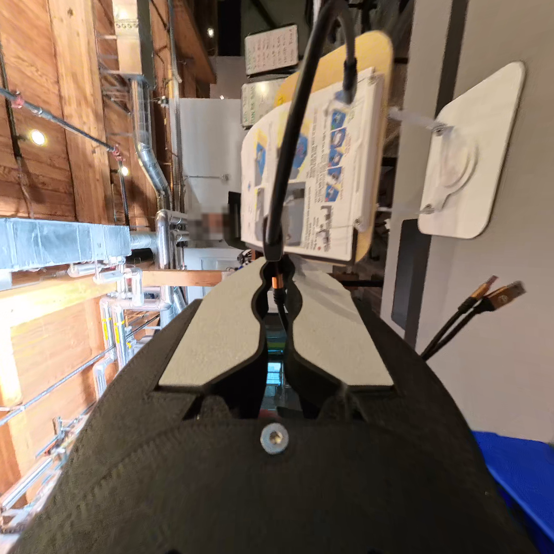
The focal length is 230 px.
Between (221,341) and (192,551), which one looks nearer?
(192,551)

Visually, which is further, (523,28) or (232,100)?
(232,100)

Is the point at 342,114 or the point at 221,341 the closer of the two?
the point at 221,341

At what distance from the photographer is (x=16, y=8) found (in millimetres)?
2135

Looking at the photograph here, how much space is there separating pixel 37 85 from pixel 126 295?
2275 mm

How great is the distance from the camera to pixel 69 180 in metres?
2.725

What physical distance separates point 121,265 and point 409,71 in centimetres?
282.5

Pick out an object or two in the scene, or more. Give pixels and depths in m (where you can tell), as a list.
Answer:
- blue bin (524, 467): 0.217 m
- grey connector (344, 90): 0.147 m
- black usb-c cable (287, 144)

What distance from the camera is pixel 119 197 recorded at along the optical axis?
139.30 inches

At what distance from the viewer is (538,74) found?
0.893 ft

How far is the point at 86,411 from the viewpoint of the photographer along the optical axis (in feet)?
9.840

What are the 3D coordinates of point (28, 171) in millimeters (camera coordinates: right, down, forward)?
(-2439, -1036, 2283)

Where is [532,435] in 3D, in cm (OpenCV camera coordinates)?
(29.7, 18.4, 27.0)

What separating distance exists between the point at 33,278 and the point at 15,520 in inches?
76.48

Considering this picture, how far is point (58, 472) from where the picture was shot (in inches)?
89.76

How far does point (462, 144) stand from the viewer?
37.3 cm

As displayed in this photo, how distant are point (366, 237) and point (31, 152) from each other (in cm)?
341.7

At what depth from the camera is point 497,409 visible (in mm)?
314
